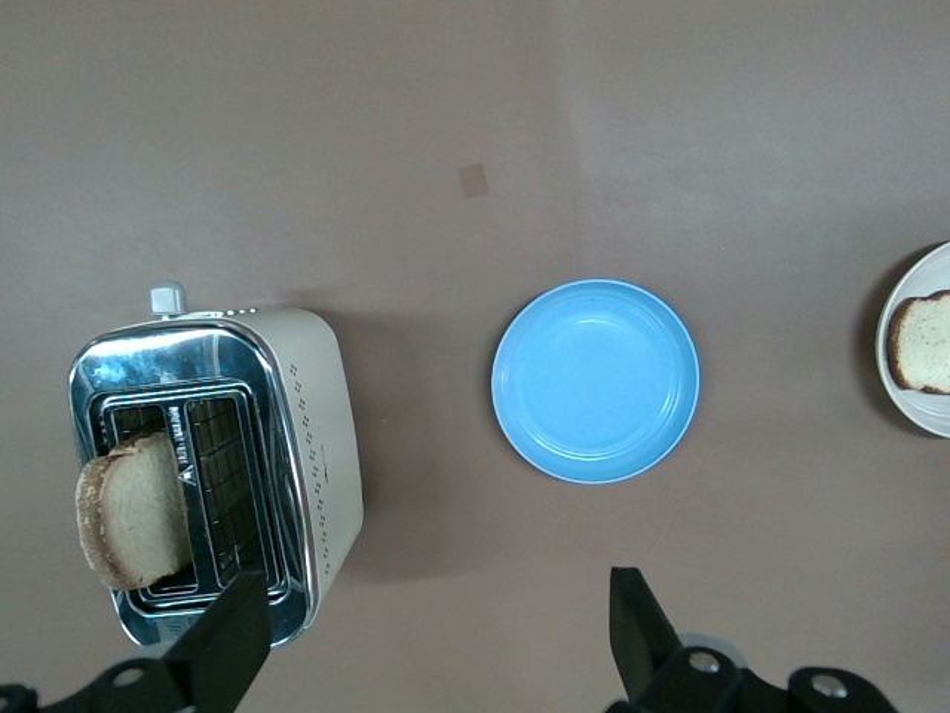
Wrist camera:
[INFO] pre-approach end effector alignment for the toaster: left 15.1 cm, up 2.7 cm
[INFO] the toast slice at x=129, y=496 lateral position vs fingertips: left 22.3 cm
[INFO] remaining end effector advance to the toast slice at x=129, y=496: 21.2 cm
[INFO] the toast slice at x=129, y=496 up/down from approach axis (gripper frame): down 4.6 cm
